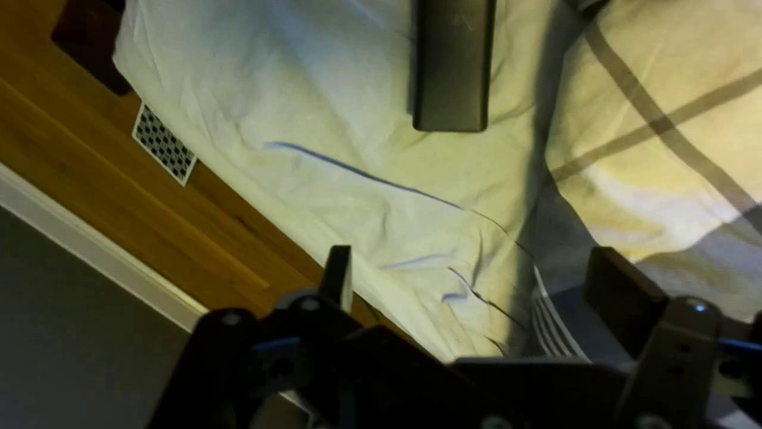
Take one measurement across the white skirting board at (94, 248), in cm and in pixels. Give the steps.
Real size: about 10.4 cm
Endpoints: (85, 262), (104, 236)
Size in pixels = sqrt((104 - 85)^2 + (262 - 236)^2) = 32 px
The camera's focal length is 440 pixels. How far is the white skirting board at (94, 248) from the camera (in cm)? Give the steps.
Depth = focal length * real size / size in pixels = 440 * 10.4 / 32 = 143.0 cm
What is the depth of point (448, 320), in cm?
44.6
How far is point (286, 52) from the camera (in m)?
0.313
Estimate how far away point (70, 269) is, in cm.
142.8
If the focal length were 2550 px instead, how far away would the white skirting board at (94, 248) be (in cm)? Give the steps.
Depth = focal length * real size / size in pixels = 2550 * 10.4 / 32 = 828.8 cm
